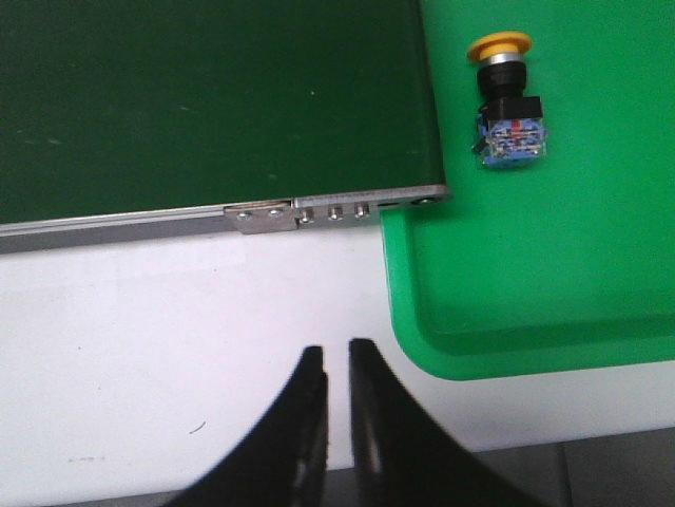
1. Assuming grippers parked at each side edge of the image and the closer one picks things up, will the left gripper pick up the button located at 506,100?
No
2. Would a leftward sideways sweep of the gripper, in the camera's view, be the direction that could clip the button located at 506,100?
No
